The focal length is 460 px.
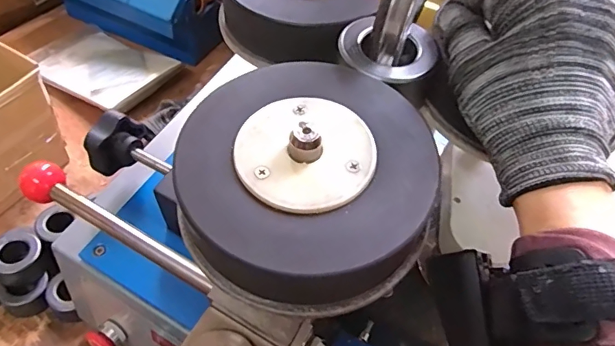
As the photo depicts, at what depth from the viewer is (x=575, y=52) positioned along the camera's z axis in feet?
0.718

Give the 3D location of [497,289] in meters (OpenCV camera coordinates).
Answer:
(0.092, 0.057, 0.228)

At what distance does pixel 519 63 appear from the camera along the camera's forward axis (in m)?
0.223

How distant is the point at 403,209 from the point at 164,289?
0.912 ft

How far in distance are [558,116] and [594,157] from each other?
0.077 feet

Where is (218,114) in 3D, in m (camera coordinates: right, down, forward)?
(-0.048, -0.031, 0.247)

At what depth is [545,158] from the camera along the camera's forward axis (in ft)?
0.695

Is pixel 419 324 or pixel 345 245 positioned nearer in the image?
pixel 345 245

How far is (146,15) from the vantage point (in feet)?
2.775

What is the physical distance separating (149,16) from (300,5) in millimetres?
630

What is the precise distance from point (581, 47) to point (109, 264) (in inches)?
15.98

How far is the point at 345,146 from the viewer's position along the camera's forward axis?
0.779 feet

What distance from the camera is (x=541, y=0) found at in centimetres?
22.0

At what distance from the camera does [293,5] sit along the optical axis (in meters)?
0.312

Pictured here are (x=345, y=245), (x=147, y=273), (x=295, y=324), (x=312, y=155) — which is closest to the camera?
(x=345, y=245)

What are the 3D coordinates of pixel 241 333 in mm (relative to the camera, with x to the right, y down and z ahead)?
(-42, 101, 288)

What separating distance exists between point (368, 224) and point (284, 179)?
4.6 cm

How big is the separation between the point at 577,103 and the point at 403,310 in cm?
19.6

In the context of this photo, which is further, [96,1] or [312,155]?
[96,1]

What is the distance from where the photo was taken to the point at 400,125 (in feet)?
0.814

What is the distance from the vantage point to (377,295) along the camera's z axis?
232 mm

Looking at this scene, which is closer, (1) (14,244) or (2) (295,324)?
(2) (295,324)

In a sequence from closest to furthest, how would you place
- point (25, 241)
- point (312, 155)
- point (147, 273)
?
point (312, 155)
point (147, 273)
point (25, 241)
